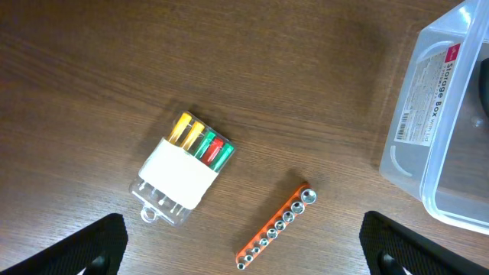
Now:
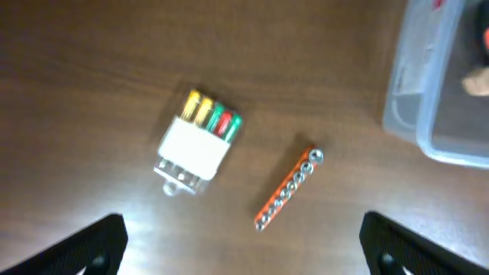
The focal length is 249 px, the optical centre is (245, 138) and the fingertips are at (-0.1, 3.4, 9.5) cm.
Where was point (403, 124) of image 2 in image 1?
[401, 170]
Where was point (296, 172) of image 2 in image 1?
[285, 210]
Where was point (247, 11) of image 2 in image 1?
[251, 36]
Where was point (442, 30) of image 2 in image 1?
[455, 84]
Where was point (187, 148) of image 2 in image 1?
[172, 172]
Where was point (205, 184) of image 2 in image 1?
[187, 213]
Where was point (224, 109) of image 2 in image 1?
[215, 135]
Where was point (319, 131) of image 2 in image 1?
[313, 167]
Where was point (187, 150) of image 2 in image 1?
[171, 175]
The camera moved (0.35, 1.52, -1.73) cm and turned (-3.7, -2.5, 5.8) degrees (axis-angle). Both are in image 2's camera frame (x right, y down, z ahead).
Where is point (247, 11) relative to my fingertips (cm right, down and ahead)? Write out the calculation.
Match in image 1: (251, 36)
Lens distortion: small
Without the rotation = (251, 36) rotated by (3.7, 2.5, -5.8) degrees = (251, 16)
Parallax in y = 16 - 11 = 5 px, too small to triangulate
Depth ~ 28.0 cm
Right of the camera = (x - centre x) * depth / focal length = (247 - 245) * 28.0 / 249 = 0.2 cm
Down from the camera = (y - centre y) * depth / focal length = (11 - 138) * 28.0 / 249 = -14.3 cm
From the fingertips = (right, down, depth) - fingertips = (0.2, -14.3, 28.0) - (-0.1, 3.4, 9.5) = (0.3, -17.7, 18.5) cm
Between the fingers? no
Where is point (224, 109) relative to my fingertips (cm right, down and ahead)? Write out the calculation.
Match in image 1: (215, 135)
Lens distortion: small
Without the rotation = (215, 135) rotated by (3.7, 2.5, -5.8) degrees = (225, 121)
Parallax in y = 121 - 109 = 12 px
Pixels from centre = 121 - 138 = -17 px
Depth = (focal length * move down - pixels from centre * move ahead) / parallax = (249 * 1.52 - (-17) * (-1.73)) / 12 = (378.48 - 29.41) / 12 = 349.07 / 12 = 29.1 cm
Right of the camera = (x - centre x) * depth / focal length = (224 - 245) * 29.1 / 249 = -2.5 cm
Down from the camera = (y - centre y) * depth / focal length = (109 - 138) * 29.1 / 249 = -3.4 cm
From the fingertips = (right, down, depth) - fingertips = (-2.5, -3.4, 29.1) - (-0.1, 3.4, 9.5) = (-2.4, -6.8, 19.6) cm
Between the fingers? no
